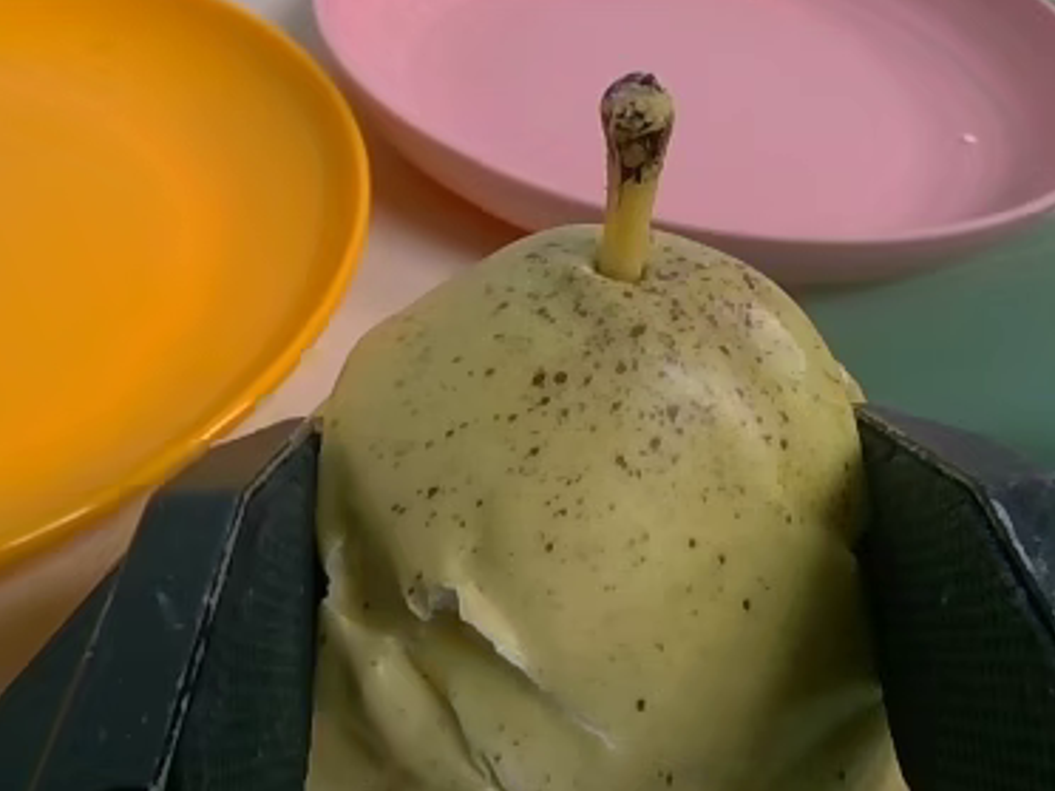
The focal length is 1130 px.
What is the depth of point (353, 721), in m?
0.09
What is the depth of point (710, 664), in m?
0.09
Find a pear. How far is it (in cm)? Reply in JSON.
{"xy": [605, 789], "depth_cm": 8.3}
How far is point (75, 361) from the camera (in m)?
0.19
